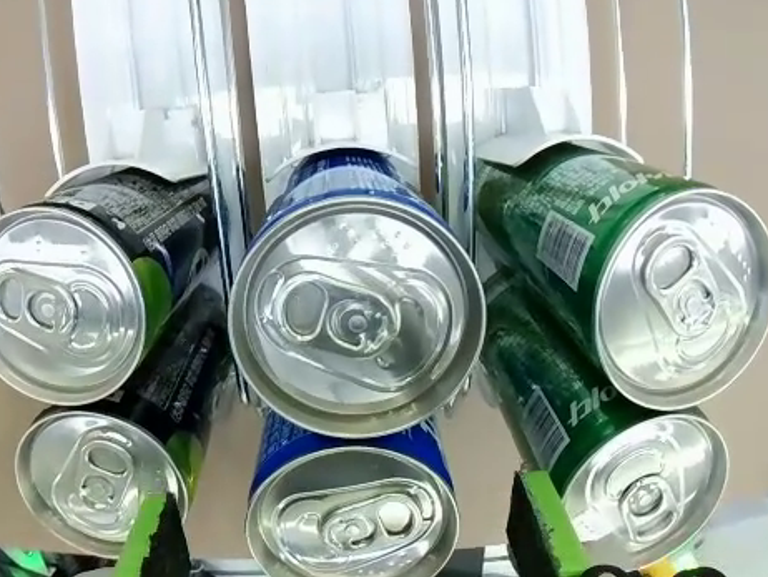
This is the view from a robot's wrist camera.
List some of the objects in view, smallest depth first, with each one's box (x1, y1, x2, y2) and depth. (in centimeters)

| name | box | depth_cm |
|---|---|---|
| blue can | [229, 148, 485, 437] | 11.9 |
| green can | [482, 271, 728, 570] | 13.0 |
| black can | [17, 286, 231, 557] | 15.7 |

